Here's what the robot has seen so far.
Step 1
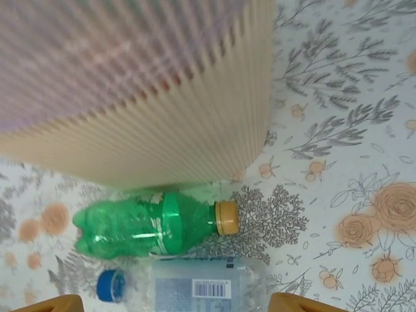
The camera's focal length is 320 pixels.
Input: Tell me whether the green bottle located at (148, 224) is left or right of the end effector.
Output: left
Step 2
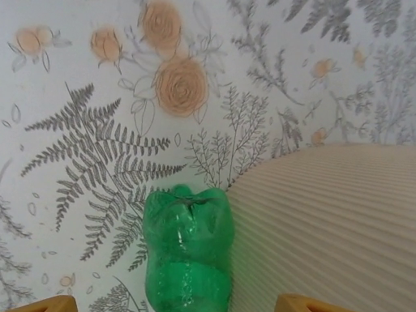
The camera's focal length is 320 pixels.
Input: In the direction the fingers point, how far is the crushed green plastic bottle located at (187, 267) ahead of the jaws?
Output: 9.4 centimetres
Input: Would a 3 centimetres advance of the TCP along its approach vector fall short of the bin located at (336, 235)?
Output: yes
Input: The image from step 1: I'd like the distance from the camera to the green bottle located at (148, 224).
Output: 28.7 centimetres
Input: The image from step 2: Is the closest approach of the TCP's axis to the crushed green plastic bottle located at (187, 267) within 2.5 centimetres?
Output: no
